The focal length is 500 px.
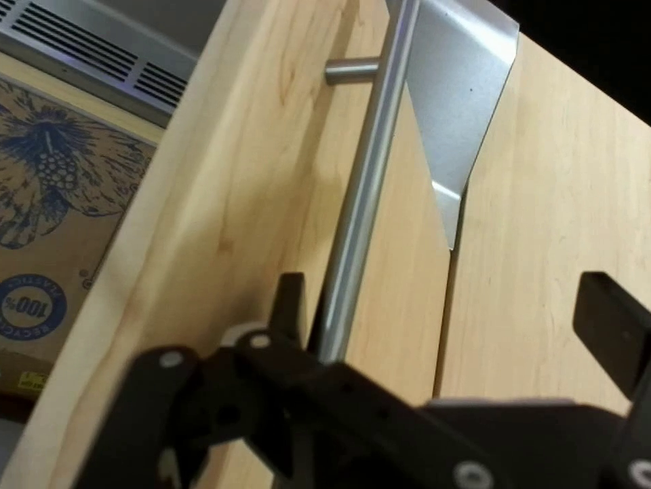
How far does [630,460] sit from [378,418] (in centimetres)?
3.8

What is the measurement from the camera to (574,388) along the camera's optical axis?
1.723 ft

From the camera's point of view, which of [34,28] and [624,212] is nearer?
[34,28]

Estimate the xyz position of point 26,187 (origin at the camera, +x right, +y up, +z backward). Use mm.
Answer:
(-217, 41, -376)

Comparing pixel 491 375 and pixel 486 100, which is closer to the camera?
pixel 486 100

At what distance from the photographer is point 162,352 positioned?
10.8 cm

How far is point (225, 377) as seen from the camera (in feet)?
0.368

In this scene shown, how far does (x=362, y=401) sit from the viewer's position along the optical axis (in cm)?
8.8

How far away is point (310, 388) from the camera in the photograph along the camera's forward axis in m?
0.092

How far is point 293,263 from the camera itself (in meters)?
0.180

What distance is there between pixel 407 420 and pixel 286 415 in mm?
27

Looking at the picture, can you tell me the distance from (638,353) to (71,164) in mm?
396

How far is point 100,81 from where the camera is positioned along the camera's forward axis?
0.395 m

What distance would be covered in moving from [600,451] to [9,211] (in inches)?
15.57

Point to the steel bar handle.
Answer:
[368,176]

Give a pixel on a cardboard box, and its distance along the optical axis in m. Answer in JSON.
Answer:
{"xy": [16, 258], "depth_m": 0.359}

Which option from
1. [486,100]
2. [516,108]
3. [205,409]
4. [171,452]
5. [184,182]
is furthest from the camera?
[516,108]

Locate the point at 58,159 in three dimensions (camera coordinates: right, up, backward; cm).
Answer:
(-20.2, 6.5, -39.1)

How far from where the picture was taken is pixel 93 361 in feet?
0.383
